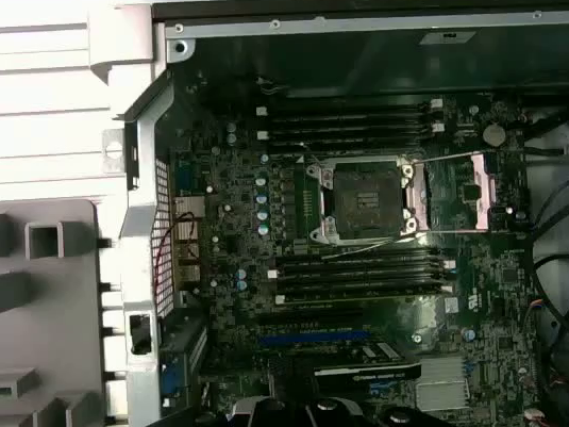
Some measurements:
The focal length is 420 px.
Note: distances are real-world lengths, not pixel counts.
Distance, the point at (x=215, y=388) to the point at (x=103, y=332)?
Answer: 11.2 centimeters
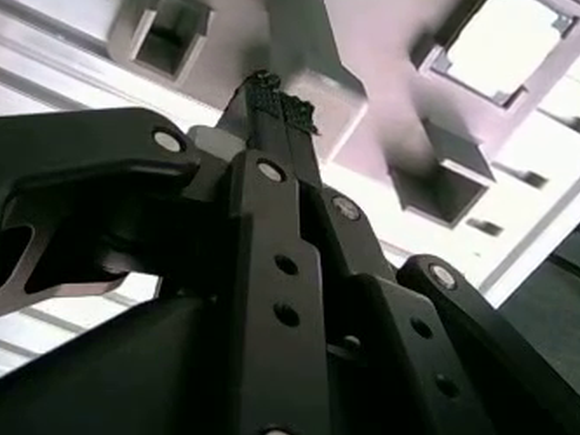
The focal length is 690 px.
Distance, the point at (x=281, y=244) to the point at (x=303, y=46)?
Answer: 15.1 centimeters
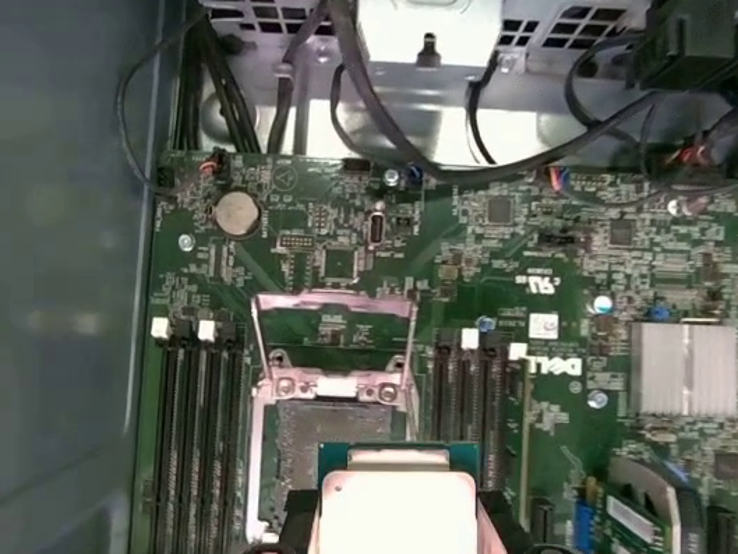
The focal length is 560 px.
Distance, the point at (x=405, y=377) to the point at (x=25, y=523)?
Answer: 15.2 centimeters
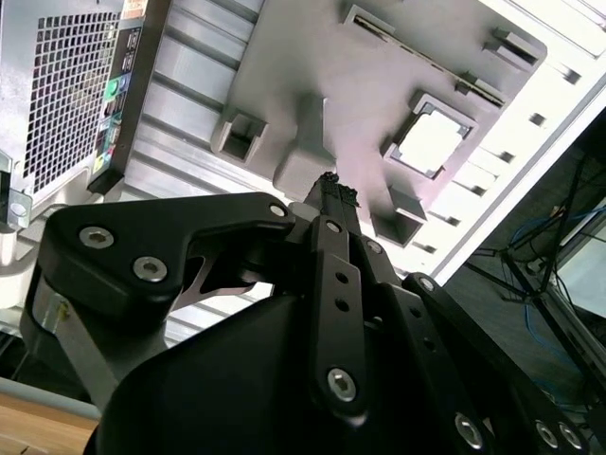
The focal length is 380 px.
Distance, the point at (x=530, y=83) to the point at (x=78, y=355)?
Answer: 36.8 centimeters
